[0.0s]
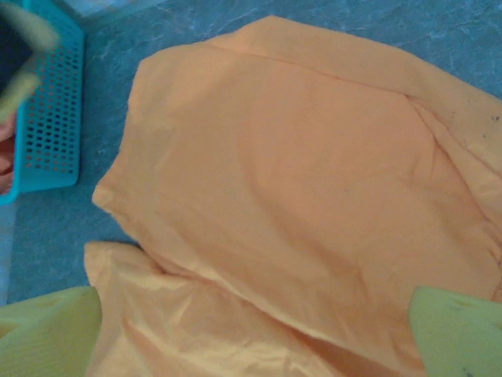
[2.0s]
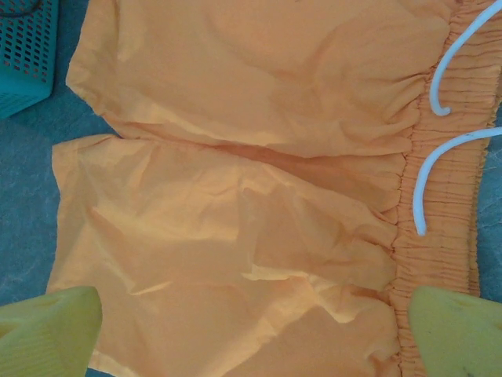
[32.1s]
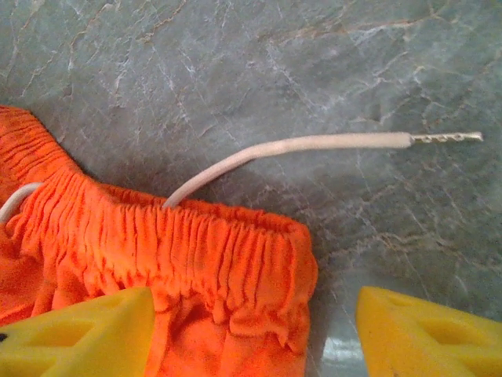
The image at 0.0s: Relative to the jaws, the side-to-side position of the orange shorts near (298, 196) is 41 millimetres to the right.
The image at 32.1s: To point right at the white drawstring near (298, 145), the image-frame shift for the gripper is up.
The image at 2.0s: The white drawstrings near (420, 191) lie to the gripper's right.
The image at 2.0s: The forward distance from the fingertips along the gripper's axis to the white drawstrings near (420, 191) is 94 millimetres.
